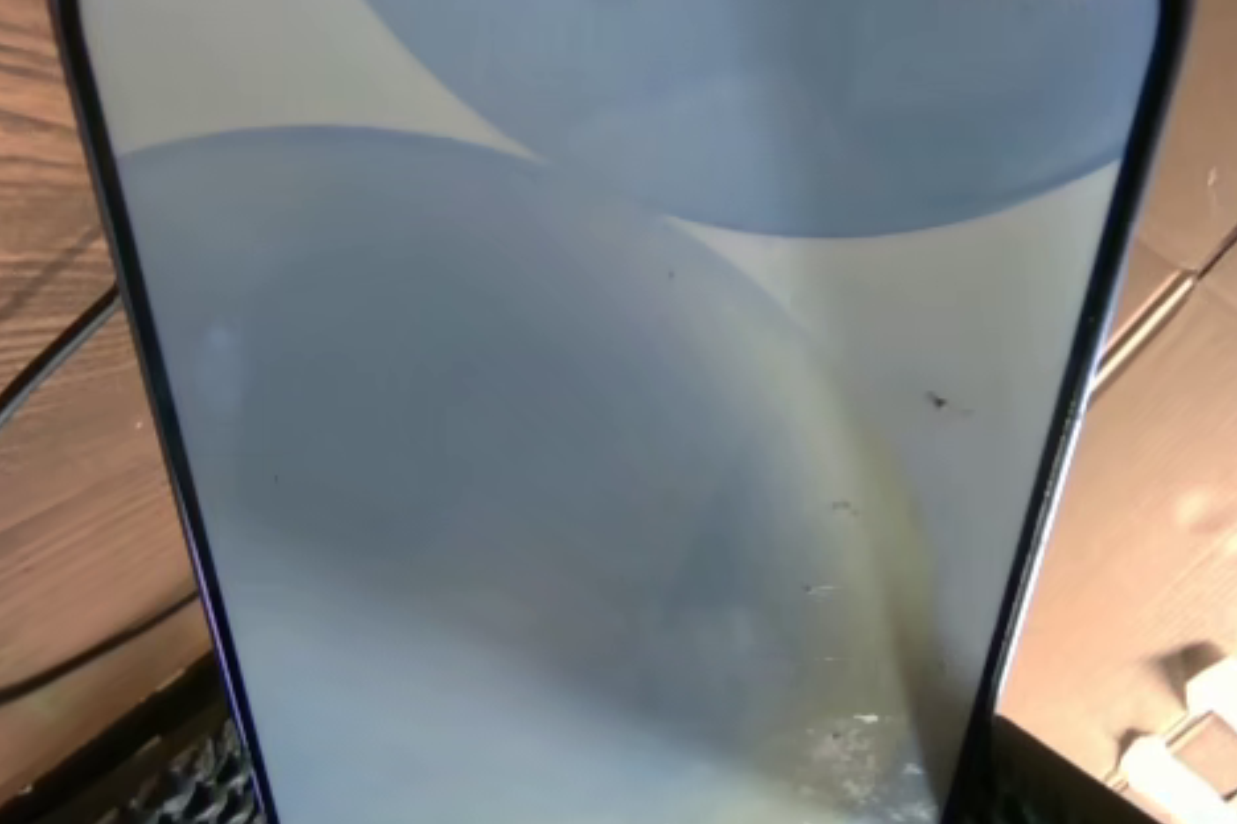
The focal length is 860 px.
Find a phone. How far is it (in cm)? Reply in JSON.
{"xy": [617, 249], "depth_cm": 6.7}
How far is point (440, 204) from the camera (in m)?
0.065
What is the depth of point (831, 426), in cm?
7.2
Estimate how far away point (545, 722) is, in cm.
8.8
